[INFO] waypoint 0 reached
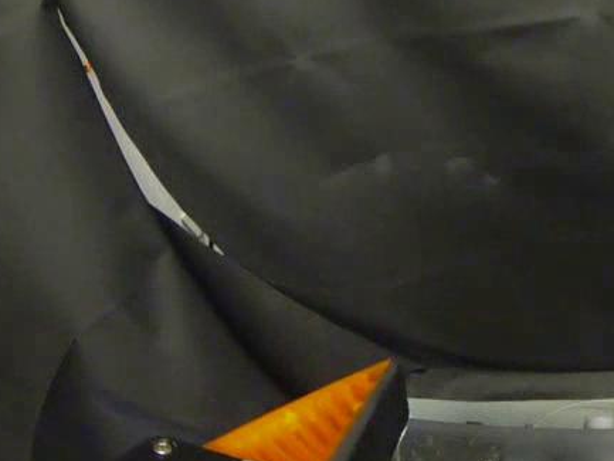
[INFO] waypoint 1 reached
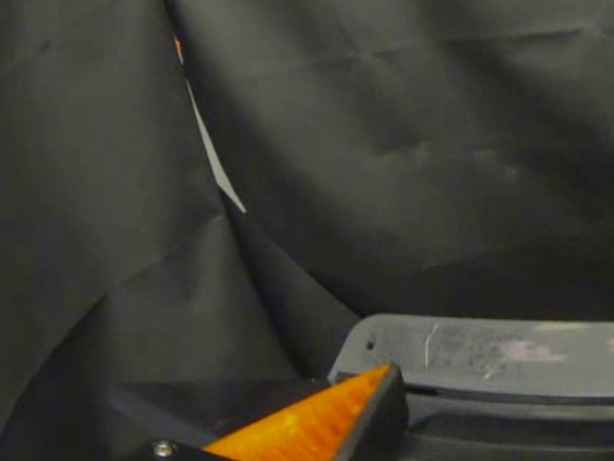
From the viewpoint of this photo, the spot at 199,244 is 69.0 cm away.
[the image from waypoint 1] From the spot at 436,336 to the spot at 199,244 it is 43.1 cm.
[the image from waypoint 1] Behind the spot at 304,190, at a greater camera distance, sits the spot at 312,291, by 12.1 cm.
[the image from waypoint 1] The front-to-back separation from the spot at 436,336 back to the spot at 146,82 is 23.1 cm.
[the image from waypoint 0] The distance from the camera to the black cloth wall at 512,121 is 48.1 cm.
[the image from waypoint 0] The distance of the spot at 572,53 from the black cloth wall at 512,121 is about 11.6 cm.
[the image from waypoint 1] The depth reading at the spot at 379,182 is 68.2 cm.
